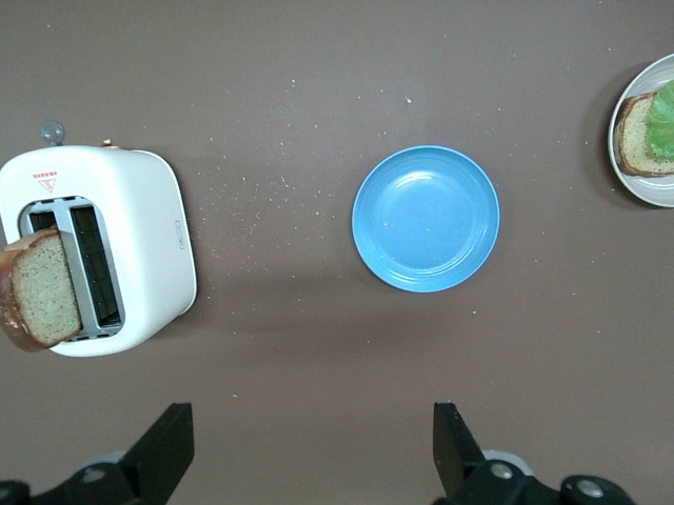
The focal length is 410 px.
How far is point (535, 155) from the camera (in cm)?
55.6
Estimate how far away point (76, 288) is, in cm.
42.4
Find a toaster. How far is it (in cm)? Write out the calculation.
Pixel: (113, 202)
Edge pixels: (76, 145), (123, 350)
Size in the image = sqrt((123 - 76)^2 + (350 - 145)^2) = 210 px
Physical size ≈ 21.5 cm
Distance = focal length * physical size / size in the image = 410 * 21.5 / 210 = 42.0 cm
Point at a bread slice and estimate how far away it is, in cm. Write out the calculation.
Pixel: (38, 302)
Edge pixels: (20, 240), (47, 347)
Size in the image = sqrt((47 - 20)^2 + (347 - 240)^2) = 110 px
Physical size ≈ 10.2 cm
Distance = focal length * physical size / size in the image = 410 * 10.2 / 110 = 38.0 cm
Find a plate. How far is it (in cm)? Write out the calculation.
Pixel: (427, 216)
Edge pixels: (373, 271), (479, 166)
Size in the image = sqrt((479 - 373)^2 + (271 - 166)^2) = 149 px
Physical size ≈ 19.8 cm
Distance = focal length * physical size / size in the image = 410 * 19.8 / 149 = 54.5 cm
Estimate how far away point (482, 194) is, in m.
0.548
